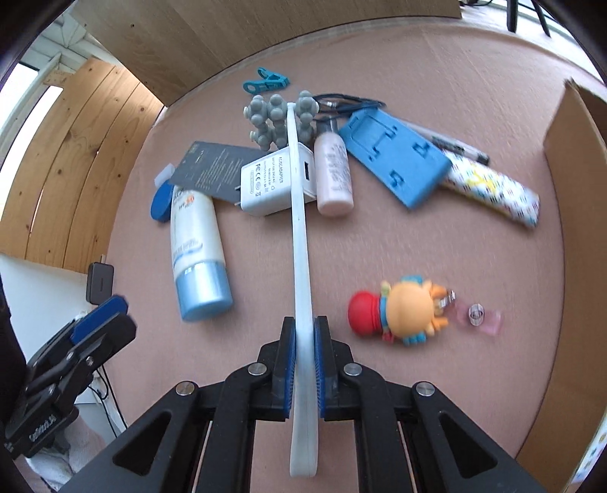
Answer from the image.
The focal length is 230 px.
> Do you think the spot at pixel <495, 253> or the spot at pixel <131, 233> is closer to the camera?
The spot at pixel <495, 253> is nearer the lens.
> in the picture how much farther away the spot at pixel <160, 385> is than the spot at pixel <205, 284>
The spot at pixel <160, 385> sits 0.045 m further back.
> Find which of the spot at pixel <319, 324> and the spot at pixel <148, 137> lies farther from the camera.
The more distant is the spot at pixel <148, 137>.
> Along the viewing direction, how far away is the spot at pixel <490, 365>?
Looks like 0.084 m.
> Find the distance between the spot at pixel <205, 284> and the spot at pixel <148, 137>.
It's about 0.420 m.
